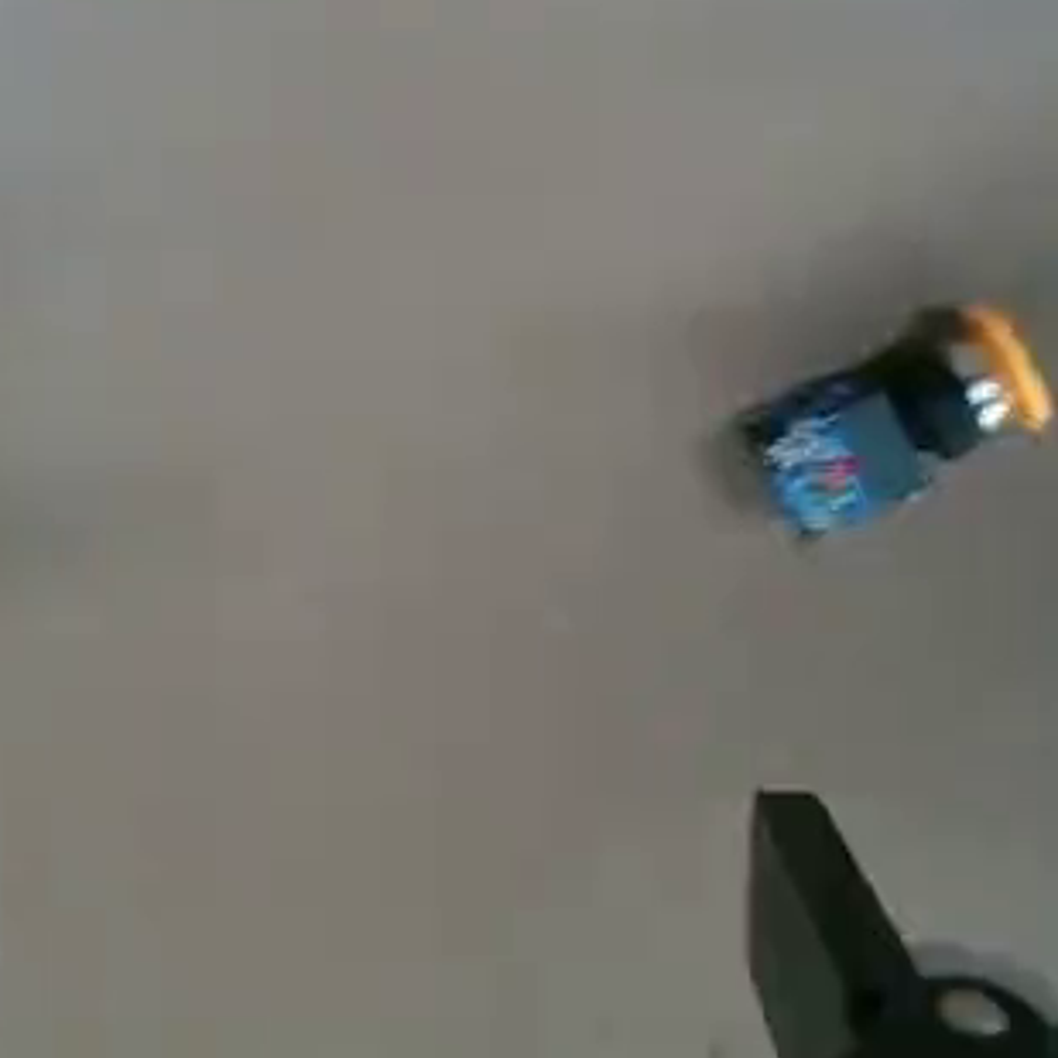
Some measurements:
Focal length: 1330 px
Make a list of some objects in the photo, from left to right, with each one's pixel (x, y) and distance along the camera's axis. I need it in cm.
small bottle with orange cap: [837, 450], 36.5 cm
yellow plastic object: [991, 330], 35.9 cm

